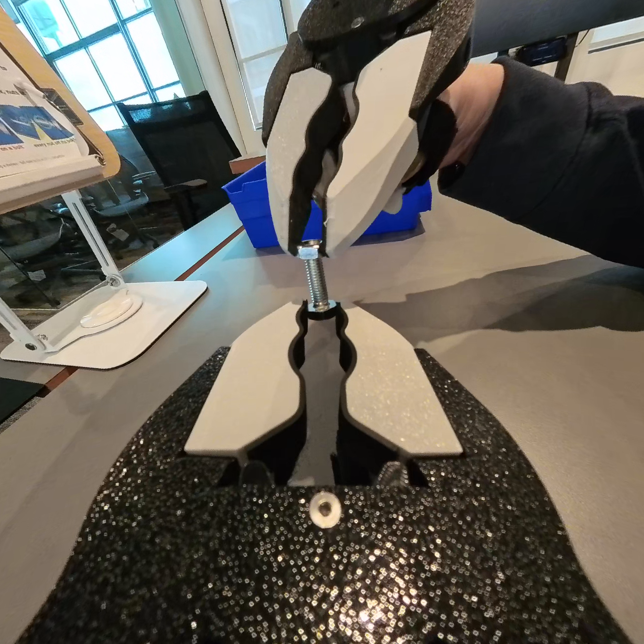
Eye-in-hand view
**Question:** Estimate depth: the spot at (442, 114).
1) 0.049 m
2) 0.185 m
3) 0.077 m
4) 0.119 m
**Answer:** 4) 0.119 m

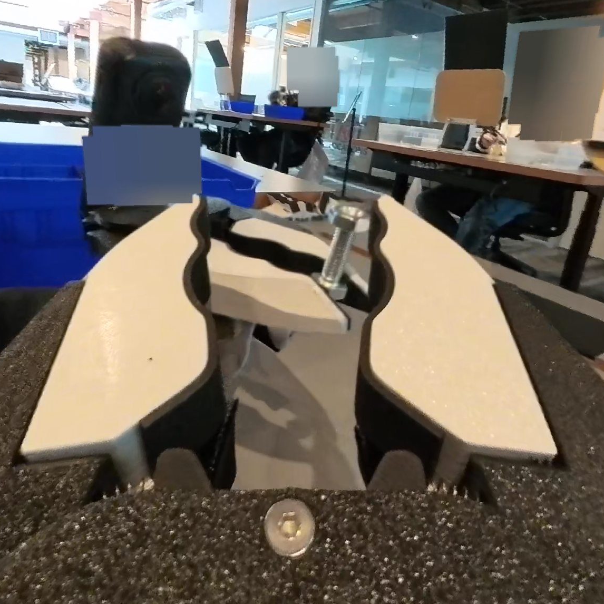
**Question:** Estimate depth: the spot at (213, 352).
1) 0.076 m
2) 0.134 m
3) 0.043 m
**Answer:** 1) 0.076 m

